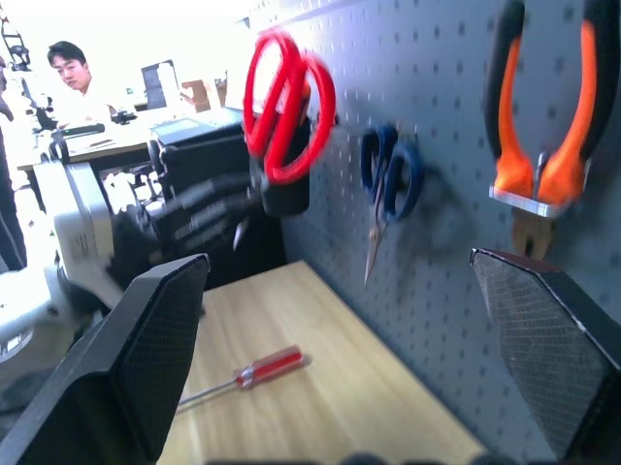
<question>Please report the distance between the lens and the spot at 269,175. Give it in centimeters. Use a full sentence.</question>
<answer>The z-distance from the camera to the spot at 269,175 is 25.0 cm.</answer>
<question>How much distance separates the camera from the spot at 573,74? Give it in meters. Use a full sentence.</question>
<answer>Along the camera's viewing axis, the spot at 573,74 is 0.196 m out.</answer>
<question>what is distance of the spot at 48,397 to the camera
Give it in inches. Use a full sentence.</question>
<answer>The spot at 48,397 appears at a camera distance of 2.2 in.</answer>
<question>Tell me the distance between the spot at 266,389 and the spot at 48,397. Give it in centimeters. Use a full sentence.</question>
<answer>The spot at 266,389 and the spot at 48,397 sit about 41.1 cm from each other.</answer>
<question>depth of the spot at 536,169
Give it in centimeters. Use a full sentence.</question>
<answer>The depth of the spot at 536,169 is 22.6 cm.</answer>
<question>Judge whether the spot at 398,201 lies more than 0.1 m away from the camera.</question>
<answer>yes</answer>
